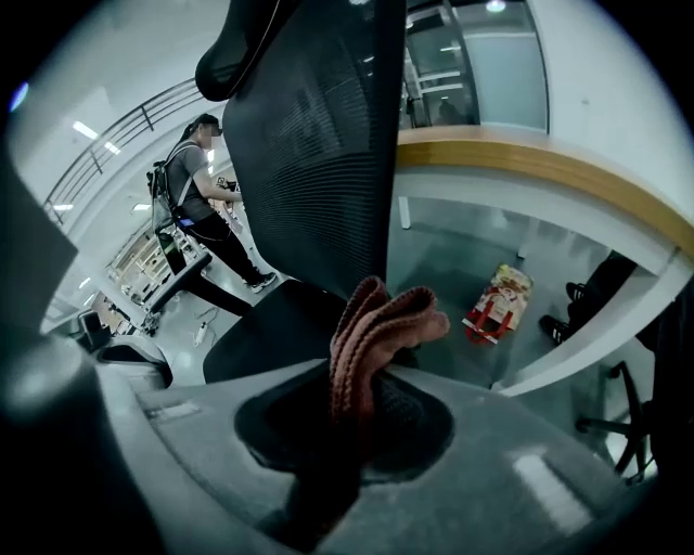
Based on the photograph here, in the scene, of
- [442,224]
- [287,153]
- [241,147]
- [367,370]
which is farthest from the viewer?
[442,224]

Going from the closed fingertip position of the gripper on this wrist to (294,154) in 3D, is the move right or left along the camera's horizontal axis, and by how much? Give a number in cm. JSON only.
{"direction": "left", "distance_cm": 6.0}

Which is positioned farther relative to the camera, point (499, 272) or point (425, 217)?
point (425, 217)

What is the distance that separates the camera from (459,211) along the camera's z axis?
4.183 ft

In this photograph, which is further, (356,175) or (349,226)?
(349,226)

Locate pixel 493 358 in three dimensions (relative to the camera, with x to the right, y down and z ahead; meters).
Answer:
(0.633, 0.336, 0.534)

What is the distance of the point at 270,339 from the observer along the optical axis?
1.340 feet

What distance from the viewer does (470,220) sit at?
45.46 inches

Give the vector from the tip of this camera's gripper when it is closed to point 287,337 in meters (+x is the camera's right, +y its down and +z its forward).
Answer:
(-0.151, 0.095, 0.295)

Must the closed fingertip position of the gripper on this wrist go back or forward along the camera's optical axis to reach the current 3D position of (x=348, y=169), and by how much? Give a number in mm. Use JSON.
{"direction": "forward", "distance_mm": 29}

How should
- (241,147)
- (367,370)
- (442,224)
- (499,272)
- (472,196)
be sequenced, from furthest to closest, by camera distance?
(442,224), (499,272), (241,147), (472,196), (367,370)

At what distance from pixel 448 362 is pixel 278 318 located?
70.5 centimetres

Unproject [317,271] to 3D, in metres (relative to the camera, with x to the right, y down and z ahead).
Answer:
(-0.053, -0.016, 0.278)

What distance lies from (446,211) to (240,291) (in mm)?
2177

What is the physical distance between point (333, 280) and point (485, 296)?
2.356 ft

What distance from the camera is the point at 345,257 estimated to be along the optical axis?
20.4 cm

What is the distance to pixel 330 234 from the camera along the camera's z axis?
0.201 meters

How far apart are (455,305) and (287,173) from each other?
2.956 ft

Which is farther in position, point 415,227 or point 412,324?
point 415,227

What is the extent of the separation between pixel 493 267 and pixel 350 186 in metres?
1.111

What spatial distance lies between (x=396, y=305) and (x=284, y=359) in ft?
1.207

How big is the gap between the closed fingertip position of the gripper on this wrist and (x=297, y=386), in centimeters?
4.6

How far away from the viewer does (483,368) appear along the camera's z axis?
53.0 centimetres

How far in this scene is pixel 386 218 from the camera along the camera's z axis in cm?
13.7

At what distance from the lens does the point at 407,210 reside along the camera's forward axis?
1.193m

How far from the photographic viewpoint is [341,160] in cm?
13.5

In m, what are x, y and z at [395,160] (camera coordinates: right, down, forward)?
(0.036, -0.093, 0.108)
